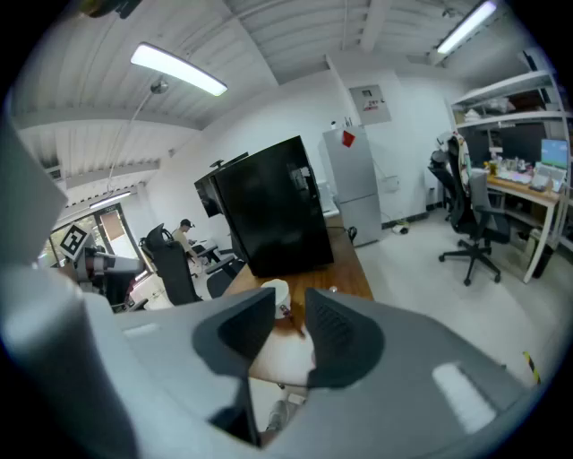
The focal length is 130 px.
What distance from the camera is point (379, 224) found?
1.594m

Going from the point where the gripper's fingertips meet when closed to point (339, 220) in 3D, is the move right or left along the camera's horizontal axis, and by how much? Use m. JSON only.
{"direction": "right", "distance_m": 0.379}

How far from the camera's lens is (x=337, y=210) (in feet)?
3.540

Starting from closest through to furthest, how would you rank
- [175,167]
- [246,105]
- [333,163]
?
[333,163] < [246,105] < [175,167]

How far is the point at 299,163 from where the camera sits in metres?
0.389

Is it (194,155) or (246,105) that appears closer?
(246,105)

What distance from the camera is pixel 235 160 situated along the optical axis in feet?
5.839

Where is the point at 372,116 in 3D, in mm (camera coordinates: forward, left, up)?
(1336, -1132, 1463)

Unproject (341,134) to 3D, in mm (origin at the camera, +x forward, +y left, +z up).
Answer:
(1254, -580, 1007)

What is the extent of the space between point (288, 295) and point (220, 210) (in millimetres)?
2183

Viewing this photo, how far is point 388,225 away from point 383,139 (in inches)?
49.98

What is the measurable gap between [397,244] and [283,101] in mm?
2639

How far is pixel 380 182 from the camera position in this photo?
5.423 ft

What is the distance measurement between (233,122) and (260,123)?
1.860 ft

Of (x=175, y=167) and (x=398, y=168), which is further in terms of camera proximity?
(x=175, y=167)

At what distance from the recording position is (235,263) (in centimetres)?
145.5

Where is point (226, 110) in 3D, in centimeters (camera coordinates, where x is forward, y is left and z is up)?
(190.2, 115.3, 212.5)

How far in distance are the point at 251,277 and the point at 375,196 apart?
5.358ft

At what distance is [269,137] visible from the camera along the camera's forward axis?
6.311 feet

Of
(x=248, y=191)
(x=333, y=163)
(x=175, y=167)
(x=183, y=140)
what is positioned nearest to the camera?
(x=248, y=191)

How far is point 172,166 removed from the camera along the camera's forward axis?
2580 millimetres

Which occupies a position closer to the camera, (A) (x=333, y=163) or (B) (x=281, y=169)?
(B) (x=281, y=169)

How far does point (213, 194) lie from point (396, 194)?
2861mm

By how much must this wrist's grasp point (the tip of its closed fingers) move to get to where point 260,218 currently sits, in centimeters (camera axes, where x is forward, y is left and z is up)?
(37.3, 9.3, 8.1)

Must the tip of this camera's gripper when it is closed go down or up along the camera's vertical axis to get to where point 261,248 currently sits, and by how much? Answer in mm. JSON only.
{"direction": "down", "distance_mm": 39}

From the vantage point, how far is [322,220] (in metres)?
0.442

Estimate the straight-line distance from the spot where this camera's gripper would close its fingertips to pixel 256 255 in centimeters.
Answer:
46.4
